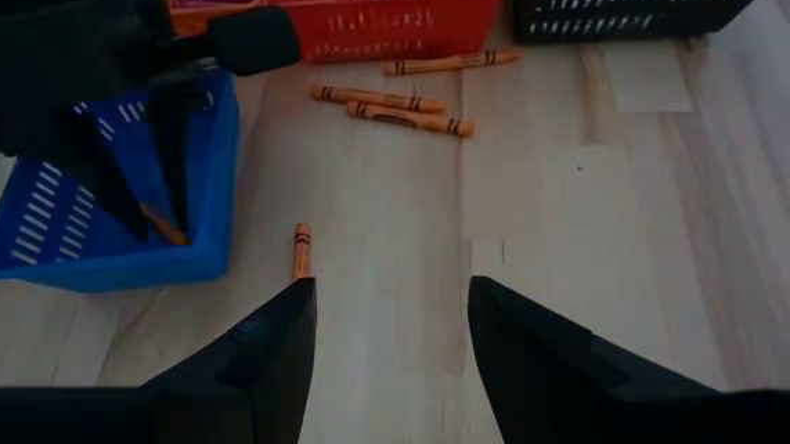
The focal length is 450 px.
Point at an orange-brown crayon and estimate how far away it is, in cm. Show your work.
Location: (460, 127)
Edges: (347, 107), (473, 130)
Size in pixels = √((473 - 347)² + (130 - 107)²) = 128 px
Real size ≈ 8.2 cm
Distance = focal length × real size / size in pixels = 450 × 8.2 / 128 = 28.8 cm
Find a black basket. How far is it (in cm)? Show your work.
Location: (649, 4)
Edges: (514, 6), (747, 5)
Size in pixels = √((747 - 514)² + (6 - 5)²) = 233 px
Real size ≈ 13.3 cm
Distance = focal length × real size / size in pixels = 450 × 13.3 / 233 = 25.7 cm
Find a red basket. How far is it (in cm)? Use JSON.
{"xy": [370, 14], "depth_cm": 28.1}
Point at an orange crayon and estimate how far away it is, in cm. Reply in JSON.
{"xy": [339, 94], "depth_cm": 30.0}
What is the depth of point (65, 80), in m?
0.150
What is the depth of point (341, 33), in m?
0.298
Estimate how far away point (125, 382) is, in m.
0.226
